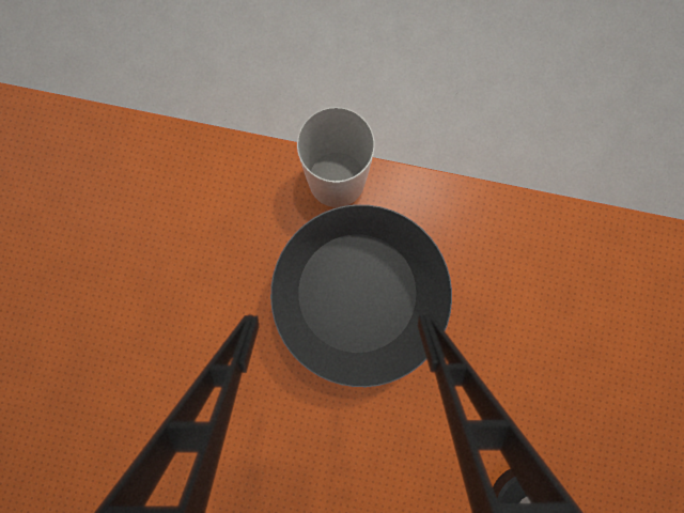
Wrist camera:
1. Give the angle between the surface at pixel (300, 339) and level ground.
77 deg.
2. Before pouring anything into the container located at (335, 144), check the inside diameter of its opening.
7.6cm.
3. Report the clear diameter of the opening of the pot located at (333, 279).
18.7cm.
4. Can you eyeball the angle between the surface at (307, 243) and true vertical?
14 deg.
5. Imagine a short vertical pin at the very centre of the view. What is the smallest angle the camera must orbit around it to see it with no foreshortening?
85 deg.
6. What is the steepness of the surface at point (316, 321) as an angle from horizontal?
0 deg.
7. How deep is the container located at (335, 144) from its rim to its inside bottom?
11.7cm.
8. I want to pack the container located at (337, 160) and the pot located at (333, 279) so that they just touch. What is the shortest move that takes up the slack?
1.9cm.
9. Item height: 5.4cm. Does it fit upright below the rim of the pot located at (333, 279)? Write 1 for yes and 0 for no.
1
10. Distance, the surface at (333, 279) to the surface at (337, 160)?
15.9cm.
